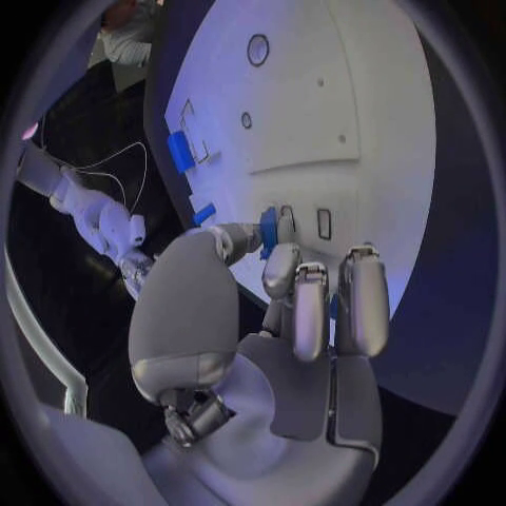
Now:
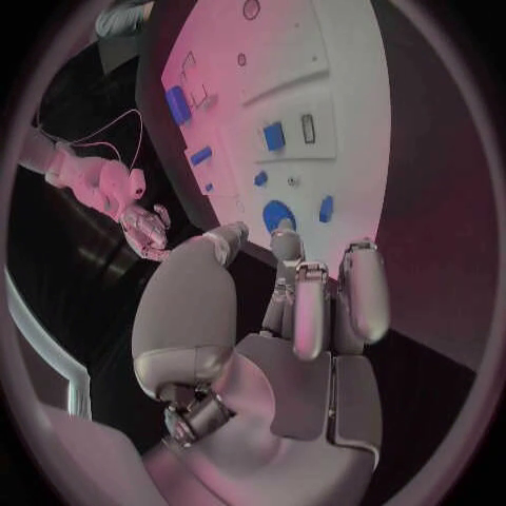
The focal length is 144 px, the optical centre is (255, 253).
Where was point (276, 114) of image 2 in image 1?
[287, 196]
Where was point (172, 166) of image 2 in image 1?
[179, 203]
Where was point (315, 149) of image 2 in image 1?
[330, 246]
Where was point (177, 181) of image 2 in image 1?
[184, 219]
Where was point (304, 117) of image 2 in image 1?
[320, 211]
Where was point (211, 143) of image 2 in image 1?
[215, 202]
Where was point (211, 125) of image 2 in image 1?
[215, 184]
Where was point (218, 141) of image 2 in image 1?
[223, 203]
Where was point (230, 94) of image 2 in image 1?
[234, 157]
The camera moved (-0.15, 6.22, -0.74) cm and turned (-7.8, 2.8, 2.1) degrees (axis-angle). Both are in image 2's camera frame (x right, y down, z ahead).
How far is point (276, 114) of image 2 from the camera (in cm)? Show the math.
Match in image 1: (287, 196)
Lens distortion: too large to triangulate
Depth ~ 12.9 cm
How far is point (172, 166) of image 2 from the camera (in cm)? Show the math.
Match in image 1: (179, 203)
Lens distortion: too large to triangulate
Depth ~ 44.6 cm
